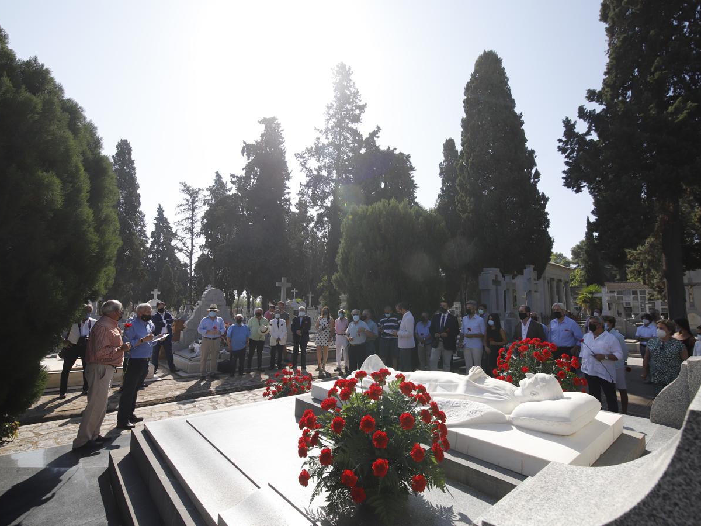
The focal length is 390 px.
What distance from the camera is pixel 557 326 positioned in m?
6.69

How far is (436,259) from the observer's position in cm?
1321

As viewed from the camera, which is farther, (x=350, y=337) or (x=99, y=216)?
(x=350, y=337)

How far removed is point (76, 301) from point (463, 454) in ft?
14.2

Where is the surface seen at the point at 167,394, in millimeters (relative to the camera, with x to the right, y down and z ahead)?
(-3554, 2567, 7832)

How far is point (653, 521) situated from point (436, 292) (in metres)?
11.8

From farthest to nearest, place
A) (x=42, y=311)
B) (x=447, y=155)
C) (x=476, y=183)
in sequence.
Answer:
1. (x=447, y=155)
2. (x=476, y=183)
3. (x=42, y=311)

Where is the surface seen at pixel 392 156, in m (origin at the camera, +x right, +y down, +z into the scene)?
(2.81, -6.99, 25.63)

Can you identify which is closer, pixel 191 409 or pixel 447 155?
pixel 191 409

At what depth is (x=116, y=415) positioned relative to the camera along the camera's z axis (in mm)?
6435

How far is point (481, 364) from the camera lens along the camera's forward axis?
8.46 metres

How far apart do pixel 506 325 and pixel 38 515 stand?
12899mm

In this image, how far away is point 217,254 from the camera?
31.6 meters

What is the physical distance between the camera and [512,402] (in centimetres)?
359

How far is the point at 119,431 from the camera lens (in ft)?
17.9

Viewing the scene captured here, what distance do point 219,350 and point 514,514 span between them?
33.7ft

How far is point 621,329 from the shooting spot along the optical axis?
62.7ft

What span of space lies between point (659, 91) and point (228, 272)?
91.6ft

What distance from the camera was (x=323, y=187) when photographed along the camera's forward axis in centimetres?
2838

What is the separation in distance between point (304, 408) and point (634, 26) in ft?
56.1

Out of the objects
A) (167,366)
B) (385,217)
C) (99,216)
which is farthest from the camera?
(385,217)

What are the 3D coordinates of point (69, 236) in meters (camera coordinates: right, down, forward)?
(-3.04, -0.29, 4.42)

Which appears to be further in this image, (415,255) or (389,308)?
(415,255)
